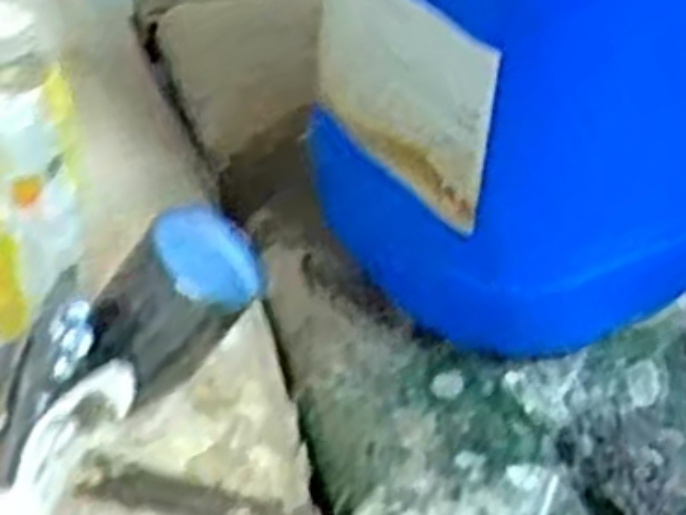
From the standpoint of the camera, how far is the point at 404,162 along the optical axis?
2.804ft

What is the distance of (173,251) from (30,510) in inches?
6.63

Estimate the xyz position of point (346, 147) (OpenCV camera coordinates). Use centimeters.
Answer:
(0.3, -8.0, 93.8)

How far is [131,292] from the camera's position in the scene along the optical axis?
0.819 metres

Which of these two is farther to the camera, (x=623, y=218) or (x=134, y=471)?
(x=623, y=218)

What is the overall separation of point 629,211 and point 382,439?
9.37 inches

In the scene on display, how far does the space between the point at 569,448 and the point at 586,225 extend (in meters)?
0.157

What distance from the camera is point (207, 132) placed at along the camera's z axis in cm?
124.1

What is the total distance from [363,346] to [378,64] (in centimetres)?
21.2

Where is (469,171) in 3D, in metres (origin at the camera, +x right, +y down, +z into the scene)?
(0.080, -0.054, 0.811)

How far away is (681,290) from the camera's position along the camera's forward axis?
0.959m

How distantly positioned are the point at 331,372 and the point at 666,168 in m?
0.278

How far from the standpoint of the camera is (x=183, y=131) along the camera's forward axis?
3.859 ft

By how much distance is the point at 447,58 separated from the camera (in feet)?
2.568

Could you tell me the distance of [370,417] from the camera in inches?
34.74

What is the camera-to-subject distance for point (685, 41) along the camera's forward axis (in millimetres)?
844

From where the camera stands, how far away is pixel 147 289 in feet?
2.672

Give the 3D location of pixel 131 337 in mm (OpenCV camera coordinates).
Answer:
(-128, 48, 814)

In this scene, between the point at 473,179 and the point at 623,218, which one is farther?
the point at 623,218

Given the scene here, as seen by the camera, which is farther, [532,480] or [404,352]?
[404,352]

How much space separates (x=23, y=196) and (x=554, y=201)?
34.7cm
